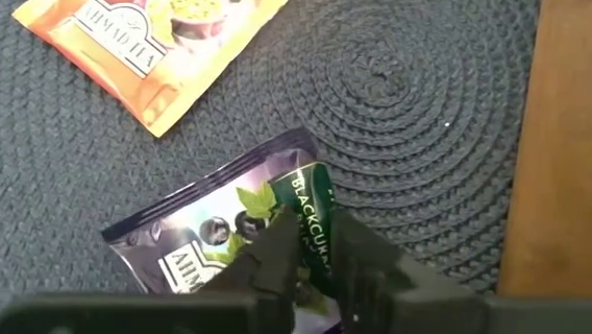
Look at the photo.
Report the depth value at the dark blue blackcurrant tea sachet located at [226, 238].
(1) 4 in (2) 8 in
1
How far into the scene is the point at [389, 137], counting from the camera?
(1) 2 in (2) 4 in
2
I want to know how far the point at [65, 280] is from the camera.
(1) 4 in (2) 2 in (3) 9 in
1
